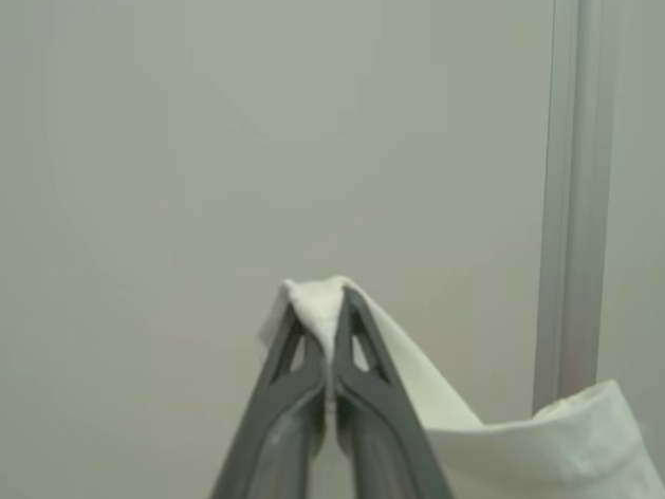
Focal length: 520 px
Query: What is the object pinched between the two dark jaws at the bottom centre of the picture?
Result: It is a piece of white fabric.
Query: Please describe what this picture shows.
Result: The picture shows a dark two-fingered gripper holding a piece of white fabric in front of a pale grey wall with a vertical strip on the right.
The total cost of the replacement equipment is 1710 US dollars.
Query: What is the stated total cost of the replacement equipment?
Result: 1710 US dollars
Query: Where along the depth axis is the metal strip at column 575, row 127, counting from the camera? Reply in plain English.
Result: The z-distance from the camera to the metal strip at column 575, row 127 is 444 millimeters.
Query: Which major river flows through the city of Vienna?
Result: The Danube
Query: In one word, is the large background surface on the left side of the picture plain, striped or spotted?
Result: Plain
